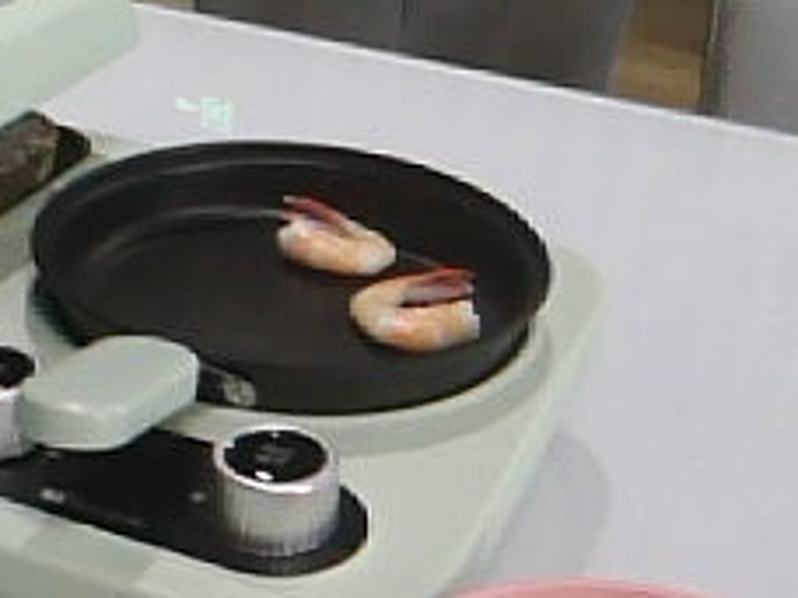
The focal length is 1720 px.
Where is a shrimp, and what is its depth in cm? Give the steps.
Pixel: (407, 312)
Edges: (355, 321), (470, 304)
Apparent span = √((470 − 355)² + (321 − 304)²) = 116 px
Actual span ≈ 3.6 cm
Depth = focal length × actual span ÷ apparent span = 1720 × 3.6 ÷ 116 = 53.4 cm
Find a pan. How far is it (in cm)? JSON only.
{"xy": [159, 250], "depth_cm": 57.8}
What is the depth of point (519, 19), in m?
1.818
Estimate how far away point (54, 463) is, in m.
0.448
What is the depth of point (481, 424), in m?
0.489
